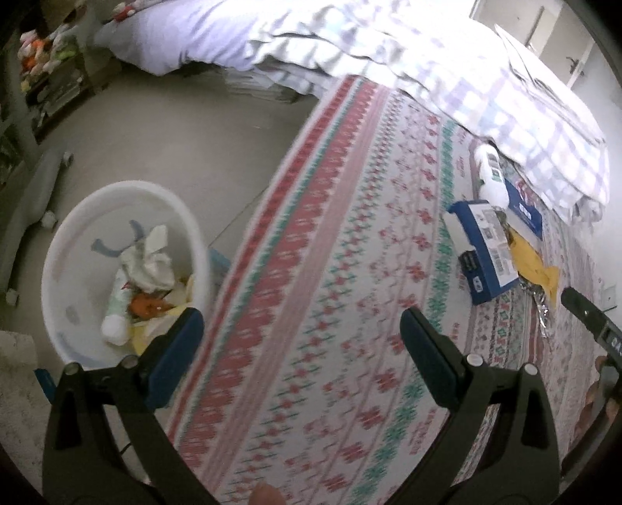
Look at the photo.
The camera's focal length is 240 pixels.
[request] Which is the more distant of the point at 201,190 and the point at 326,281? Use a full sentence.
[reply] As for the point at 201,190 and the point at 326,281, the farther away is the point at 201,190.
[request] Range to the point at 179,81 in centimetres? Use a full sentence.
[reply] The camera sees the point at 179,81 at a depth of 75.5 cm.
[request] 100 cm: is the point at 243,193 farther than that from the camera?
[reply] no
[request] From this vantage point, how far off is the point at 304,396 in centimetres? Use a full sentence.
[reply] The point at 304,396 is at a depth of 12.3 cm.
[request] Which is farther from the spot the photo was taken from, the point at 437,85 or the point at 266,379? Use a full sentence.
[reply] Of the point at 437,85 and the point at 266,379, the camera is farther from the point at 437,85.
